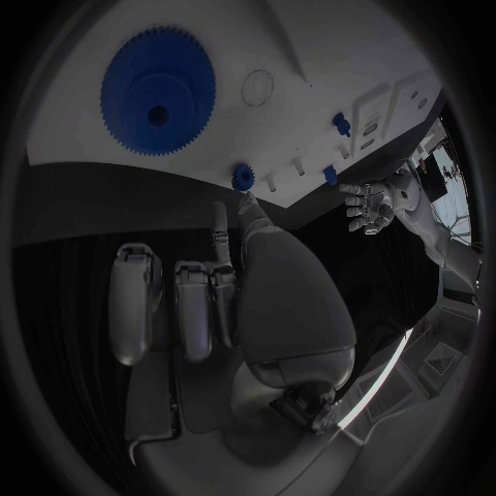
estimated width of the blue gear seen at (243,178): 2.4 centimeters
